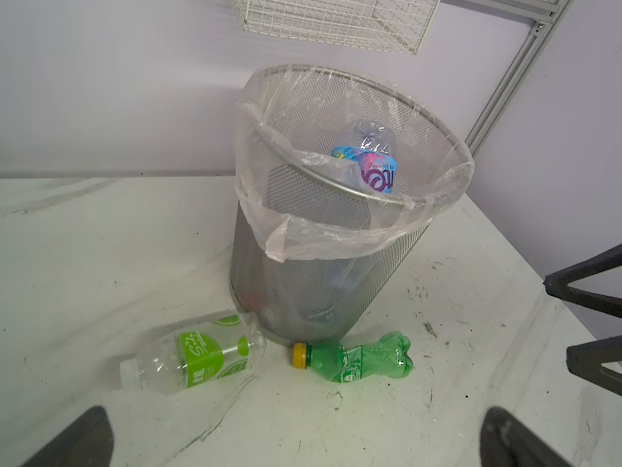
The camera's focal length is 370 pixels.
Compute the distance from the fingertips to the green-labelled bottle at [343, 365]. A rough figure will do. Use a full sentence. The gap between the jaw tips and the green-labelled bottle at [343, 365] is about 394 mm.
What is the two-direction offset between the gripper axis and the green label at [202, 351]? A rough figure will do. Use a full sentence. Move the gripper 106 mm to the left and 222 mm down.
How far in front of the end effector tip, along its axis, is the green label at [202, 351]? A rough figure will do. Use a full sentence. Measured along the approach axis, the fingertips are short of the green label at [202, 351] by 249 mm.
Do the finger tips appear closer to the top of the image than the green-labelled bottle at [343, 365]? No.
